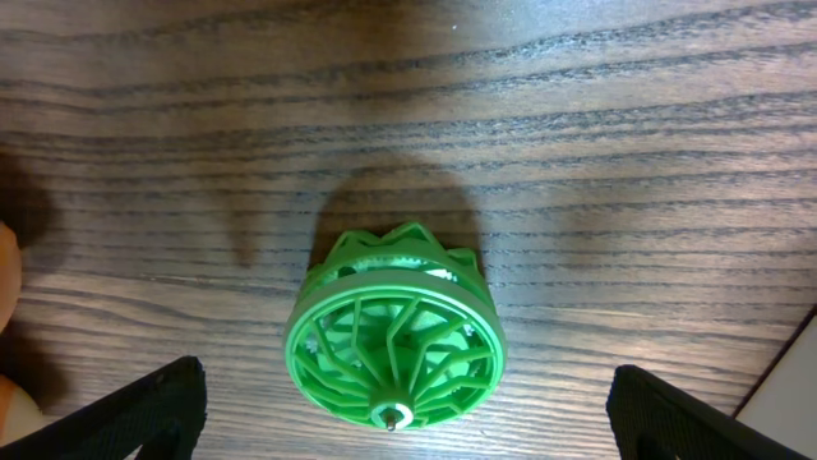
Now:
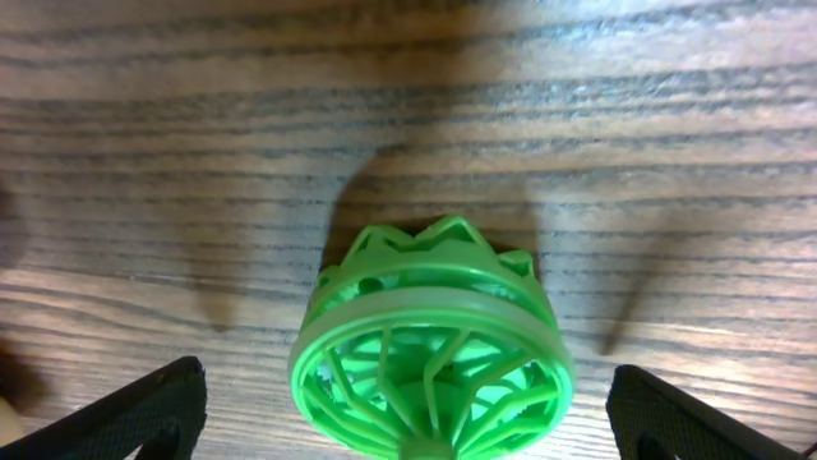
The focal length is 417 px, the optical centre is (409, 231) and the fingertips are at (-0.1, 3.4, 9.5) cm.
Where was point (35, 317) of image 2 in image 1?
[66, 317]
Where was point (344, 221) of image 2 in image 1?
[326, 228]
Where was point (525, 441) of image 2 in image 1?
[472, 399]
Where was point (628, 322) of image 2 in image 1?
[559, 308]
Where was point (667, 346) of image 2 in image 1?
[592, 329]
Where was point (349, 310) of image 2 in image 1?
[329, 289]
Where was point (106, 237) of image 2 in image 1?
[135, 244]
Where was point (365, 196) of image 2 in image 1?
[343, 207]
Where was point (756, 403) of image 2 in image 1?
[674, 378]
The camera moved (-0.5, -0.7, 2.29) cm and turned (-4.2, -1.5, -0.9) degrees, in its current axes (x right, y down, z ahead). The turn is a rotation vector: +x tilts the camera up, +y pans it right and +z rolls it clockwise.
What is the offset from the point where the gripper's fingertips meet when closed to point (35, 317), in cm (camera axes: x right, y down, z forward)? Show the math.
In image 1: (66, 317)
Lens distortion: small
With the camera's turn undone = (66, 317) rotated by (4.2, 1.5, 0.9) degrees = (87, 279)
Disparity in x = 87 - 35 = 52 px
Pixels from centre = 87 - 409 = -322 px
Depth = (focal length * move right - pixels from centre * move ahead) / disparity = (417 * (-0.5) - (-322) * 2.29) / 52 = (-208.5 - (-737.38)) / 52 = 528.88 / 52 = 10.2 cm
Right of the camera: about -9.3 cm
Down from the camera: about 2.1 cm
Offset = (right, down, depth) - fingertips = (-9.3, 2.1, 10.2) - (-0.1, 3.4, 9.5) = (-9.2, -1.3, 0.7) cm
Is that point where the fingertips would close? no
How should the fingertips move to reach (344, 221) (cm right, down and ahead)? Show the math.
In image 1: (326, 228)
Lens distortion: small
With the camera's turn undone = (326, 228) rotated by (4.2, 1.5, 0.9) degrees = (337, 196)
Disparity in y = 196 - 221 = -25 px
Pixels from centre = 196 - 231 = -35 px
Depth = (focal length * move down - pixels from centre * move ahead) / disparity = (417 * (-0.7) - (-35) * 2.29) / (-25) = (-291.9 - (-80.15)) / (-25) = -211.75 / (-25) = 8.5 cm
Right of the camera = (x - centre x) * depth / focal length = (344 - 409) * 8.5 / 417 = -1.3 cm
Down from the camera = (y - centre y) * depth / focal length = (221 - 231) * 8.5 / 417 = -0.2 cm
Offset = (right, down, depth) - fingertips = (-1.3, -0.2, 8.5) - (-0.1, 3.4, 9.5) = (-1.2, -3.6, -1.0) cm
Is that point where the fingertips would close? no
